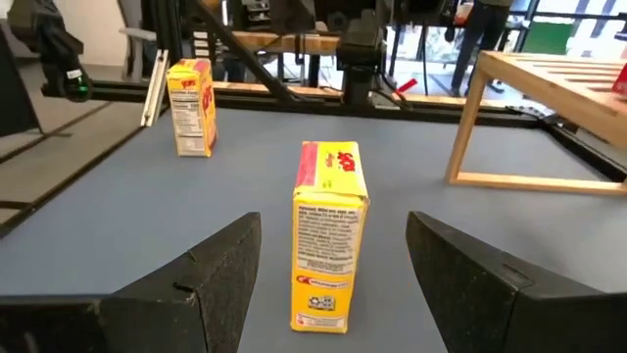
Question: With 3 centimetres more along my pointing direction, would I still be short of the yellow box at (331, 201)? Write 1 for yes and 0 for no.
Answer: 1

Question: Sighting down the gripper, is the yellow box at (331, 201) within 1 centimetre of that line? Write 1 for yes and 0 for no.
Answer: 0

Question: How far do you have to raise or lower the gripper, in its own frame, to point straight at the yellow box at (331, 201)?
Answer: down 2.0 centimetres

